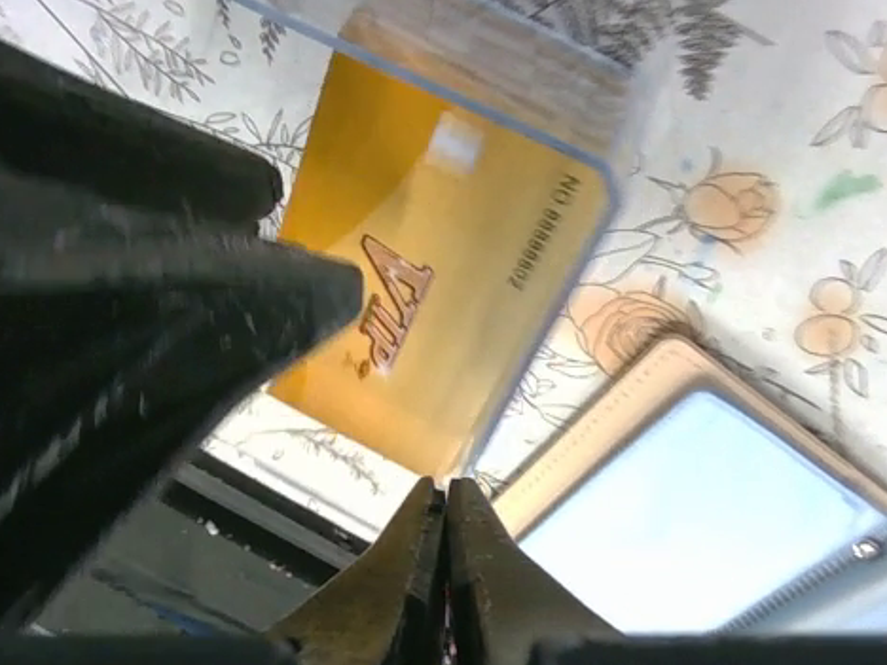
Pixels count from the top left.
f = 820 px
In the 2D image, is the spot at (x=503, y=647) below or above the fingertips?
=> below
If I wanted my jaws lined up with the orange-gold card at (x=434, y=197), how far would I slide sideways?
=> left: 0.2 centimetres
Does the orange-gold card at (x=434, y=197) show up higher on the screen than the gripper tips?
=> yes
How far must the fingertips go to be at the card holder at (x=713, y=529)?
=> 10.5 centimetres
